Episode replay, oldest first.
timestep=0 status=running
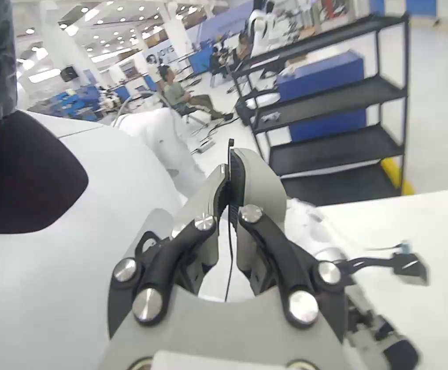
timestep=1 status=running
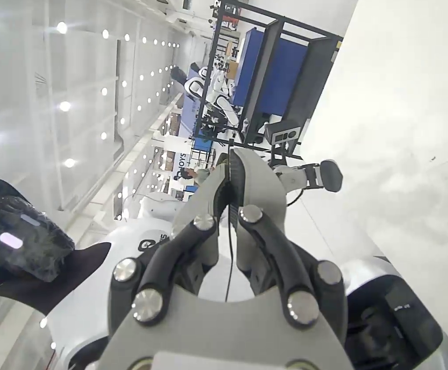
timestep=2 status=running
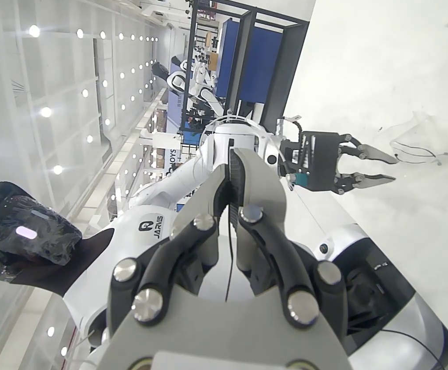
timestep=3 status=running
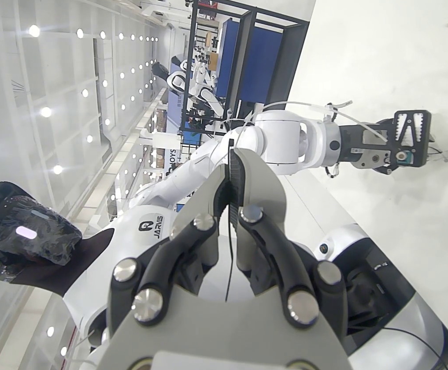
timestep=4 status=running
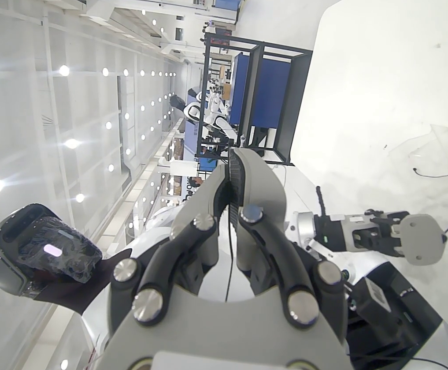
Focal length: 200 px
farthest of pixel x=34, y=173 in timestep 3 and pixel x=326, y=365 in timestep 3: Pixel x=34, y=173 in timestep 3
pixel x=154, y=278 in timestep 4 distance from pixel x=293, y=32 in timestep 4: 303 cm
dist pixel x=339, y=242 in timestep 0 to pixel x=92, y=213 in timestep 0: 64 cm
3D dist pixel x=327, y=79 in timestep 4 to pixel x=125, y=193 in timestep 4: 536 cm
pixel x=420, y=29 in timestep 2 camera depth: 32 cm
